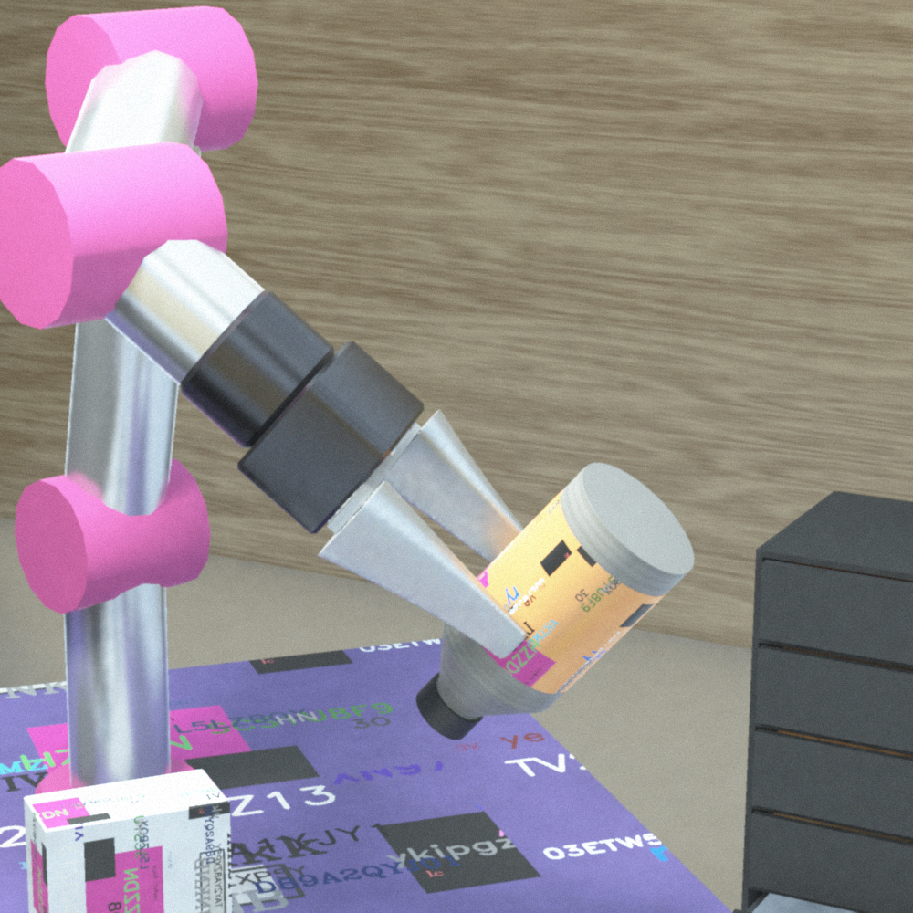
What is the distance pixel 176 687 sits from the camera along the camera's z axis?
5.458ft

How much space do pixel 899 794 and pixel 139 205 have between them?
2064mm

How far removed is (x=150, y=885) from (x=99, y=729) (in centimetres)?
34.6

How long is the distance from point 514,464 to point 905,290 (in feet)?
2.62

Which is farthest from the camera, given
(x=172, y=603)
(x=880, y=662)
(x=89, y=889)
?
(x=172, y=603)

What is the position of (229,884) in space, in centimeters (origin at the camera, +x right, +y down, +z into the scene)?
(-9.8, 18.4, 105.9)

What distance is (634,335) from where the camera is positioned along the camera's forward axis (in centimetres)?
421.6

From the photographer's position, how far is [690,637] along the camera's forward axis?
4305 mm

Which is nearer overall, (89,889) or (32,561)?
(89,889)

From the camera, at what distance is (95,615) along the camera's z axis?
1.36m

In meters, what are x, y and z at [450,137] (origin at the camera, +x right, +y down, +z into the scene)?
(-0.010, -0.557, 4.291)

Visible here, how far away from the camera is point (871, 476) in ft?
13.37

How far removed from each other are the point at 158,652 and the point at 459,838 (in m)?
0.21

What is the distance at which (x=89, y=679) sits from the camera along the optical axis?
1376 millimetres

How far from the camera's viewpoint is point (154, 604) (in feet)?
4.51

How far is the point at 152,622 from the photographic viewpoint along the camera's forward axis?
4.517ft

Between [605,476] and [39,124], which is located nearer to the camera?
[605,476]

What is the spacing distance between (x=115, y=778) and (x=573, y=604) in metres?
0.41

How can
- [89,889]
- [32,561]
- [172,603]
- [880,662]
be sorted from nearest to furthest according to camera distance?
[89,889] → [32,561] → [880,662] → [172,603]

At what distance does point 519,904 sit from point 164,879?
13.76 inches

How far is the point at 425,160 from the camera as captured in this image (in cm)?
432.5

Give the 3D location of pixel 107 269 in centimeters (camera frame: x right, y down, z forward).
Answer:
(-15.1, -8.1, 106.5)

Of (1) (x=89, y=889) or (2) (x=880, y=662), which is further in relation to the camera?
(2) (x=880, y=662)
